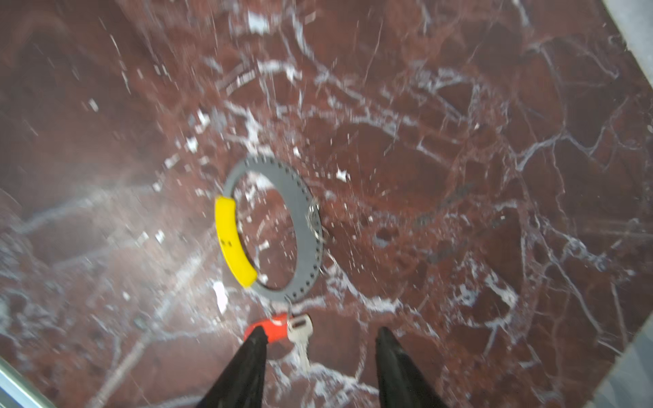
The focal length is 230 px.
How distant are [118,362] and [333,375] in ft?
0.64

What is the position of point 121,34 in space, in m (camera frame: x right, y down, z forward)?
(-0.170, -0.139, 0.199)

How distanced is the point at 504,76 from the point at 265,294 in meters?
0.35

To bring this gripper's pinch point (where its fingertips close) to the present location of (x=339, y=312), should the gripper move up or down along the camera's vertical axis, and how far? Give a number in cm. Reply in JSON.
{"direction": "down", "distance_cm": 5.0}

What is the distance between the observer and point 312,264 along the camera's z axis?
0.739 ft

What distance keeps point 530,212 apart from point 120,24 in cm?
45.4

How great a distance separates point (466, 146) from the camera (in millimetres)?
256

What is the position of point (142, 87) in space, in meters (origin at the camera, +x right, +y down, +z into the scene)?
(-0.154, -0.098, 0.202)

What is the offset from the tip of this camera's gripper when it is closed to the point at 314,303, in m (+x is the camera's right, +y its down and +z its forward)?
(-0.002, 0.040, 0.133)

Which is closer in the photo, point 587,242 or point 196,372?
point 196,372

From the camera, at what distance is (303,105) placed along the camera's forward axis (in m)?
0.23

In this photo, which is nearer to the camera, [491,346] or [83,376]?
[83,376]

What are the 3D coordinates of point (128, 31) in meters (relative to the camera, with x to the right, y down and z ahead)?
(-0.165, -0.143, 0.200)

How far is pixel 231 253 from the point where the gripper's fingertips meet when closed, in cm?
14.2

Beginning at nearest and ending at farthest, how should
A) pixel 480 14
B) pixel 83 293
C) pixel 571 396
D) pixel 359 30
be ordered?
pixel 83 293, pixel 359 30, pixel 480 14, pixel 571 396

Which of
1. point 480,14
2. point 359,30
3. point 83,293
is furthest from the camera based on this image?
point 480,14

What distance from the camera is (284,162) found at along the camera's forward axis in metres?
0.22

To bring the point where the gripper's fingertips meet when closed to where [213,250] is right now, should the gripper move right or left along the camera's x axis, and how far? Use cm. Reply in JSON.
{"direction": "left", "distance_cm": 9.5}

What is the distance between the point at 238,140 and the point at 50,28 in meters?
0.17

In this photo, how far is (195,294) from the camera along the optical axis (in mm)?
209

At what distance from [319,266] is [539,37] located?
0.36 m

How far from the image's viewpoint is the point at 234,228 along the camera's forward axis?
213 millimetres

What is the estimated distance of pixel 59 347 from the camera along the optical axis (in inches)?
7.52

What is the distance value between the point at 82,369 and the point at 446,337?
346 mm

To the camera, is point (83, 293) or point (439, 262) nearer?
point (83, 293)

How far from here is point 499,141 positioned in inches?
10.35

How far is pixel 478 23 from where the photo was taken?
0.26 metres
